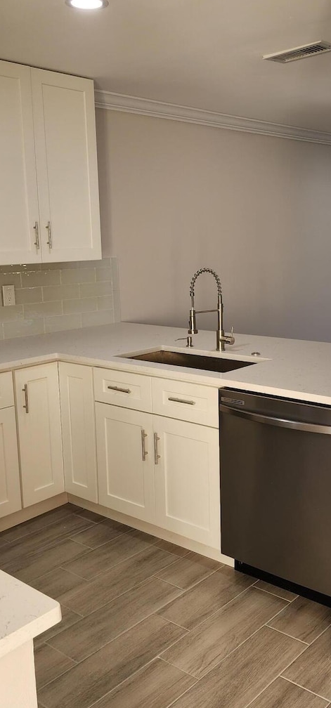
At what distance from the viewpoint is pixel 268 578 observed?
2.74 m

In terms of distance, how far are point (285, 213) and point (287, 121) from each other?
0.77 m

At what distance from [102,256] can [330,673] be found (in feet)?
8.91

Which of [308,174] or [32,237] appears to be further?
[308,174]

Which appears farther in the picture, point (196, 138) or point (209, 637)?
point (196, 138)

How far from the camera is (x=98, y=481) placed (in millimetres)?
3355

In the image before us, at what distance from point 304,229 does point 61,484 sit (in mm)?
3424

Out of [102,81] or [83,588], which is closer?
[83,588]

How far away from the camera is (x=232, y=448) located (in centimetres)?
266

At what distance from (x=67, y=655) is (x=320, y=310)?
14.4 ft

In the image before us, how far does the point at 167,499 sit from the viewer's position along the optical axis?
302cm

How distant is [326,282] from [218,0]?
4.00 metres

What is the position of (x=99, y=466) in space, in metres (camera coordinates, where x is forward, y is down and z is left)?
(3.33, 0.56, 0.33)

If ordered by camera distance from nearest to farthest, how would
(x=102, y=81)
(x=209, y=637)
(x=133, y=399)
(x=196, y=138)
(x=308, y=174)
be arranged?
(x=209, y=637) < (x=133, y=399) < (x=102, y=81) < (x=196, y=138) < (x=308, y=174)

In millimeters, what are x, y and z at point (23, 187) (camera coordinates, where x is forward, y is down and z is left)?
(3300, -825, 701)

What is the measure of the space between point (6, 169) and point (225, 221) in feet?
7.04

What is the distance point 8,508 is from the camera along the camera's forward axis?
10.7 feet

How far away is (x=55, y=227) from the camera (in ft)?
11.4

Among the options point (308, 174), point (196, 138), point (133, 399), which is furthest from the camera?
point (308, 174)

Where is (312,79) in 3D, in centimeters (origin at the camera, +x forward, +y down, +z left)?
(376, -157, -84)

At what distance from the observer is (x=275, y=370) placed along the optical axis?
276 cm

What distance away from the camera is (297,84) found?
3883mm

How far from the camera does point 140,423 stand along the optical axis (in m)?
3.07
